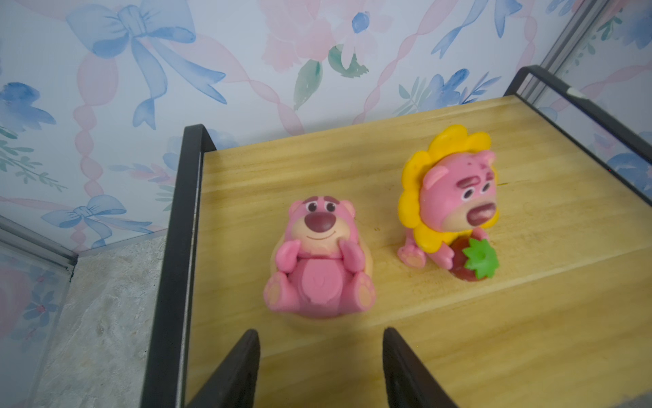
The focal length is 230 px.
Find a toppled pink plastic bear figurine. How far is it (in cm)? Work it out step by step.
Location: (447, 204)
Opposite edges: (447, 269), (449, 127)
Span in the image = √((449 − 447)² + (269 − 127)²) = 142 px
Actual span ≈ 6.3 cm
Distance = focal length × actual span / span in the image = 230 × 6.3 / 142 = 10.2 cm
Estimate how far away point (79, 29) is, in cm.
28.7
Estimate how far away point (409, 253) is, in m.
0.12
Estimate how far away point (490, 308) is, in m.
0.12
